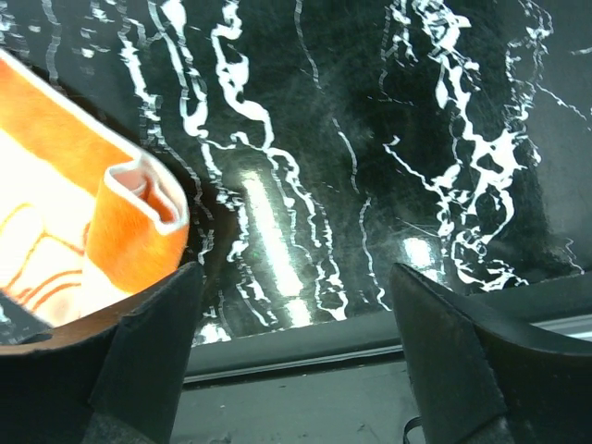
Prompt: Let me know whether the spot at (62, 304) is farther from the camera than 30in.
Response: no

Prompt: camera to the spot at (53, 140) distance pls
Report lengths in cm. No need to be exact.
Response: 28cm

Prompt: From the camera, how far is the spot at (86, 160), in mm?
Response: 279mm

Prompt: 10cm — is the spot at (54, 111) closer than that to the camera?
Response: no

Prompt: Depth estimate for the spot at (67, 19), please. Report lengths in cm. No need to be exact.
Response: 27cm

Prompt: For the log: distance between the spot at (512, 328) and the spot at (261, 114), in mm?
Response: 219mm

